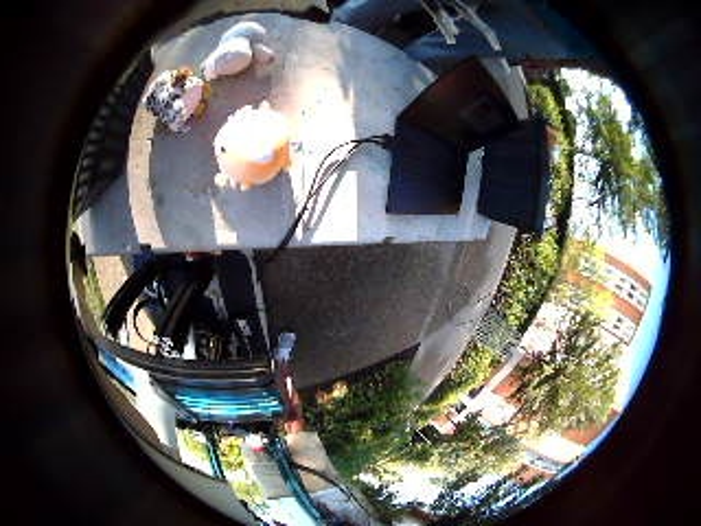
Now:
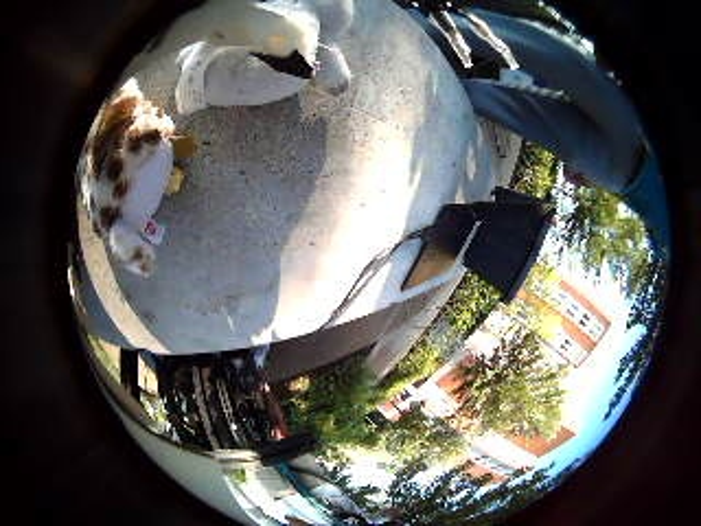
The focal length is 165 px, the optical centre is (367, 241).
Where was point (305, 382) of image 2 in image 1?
[342, 388]
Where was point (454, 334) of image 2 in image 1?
[506, 332]
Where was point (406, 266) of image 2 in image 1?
[381, 182]
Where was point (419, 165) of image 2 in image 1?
[351, 87]
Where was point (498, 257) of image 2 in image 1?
[511, 190]
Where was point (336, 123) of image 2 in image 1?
[277, 74]
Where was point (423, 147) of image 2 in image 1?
[351, 76]
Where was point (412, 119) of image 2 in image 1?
[332, 62]
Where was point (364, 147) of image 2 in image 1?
[297, 81]
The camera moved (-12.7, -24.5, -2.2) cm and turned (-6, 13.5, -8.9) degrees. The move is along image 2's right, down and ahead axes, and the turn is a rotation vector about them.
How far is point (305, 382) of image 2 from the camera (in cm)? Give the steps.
Same point in image 1: (342, 388)
Lens distortion: too large to triangulate
Estimated depth ~ 140.6 cm
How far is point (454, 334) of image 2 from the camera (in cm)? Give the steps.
Same point in image 1: (506, 332)
Lens distortion: too large to triangulate
Estimated depth ~ 366.7 cm
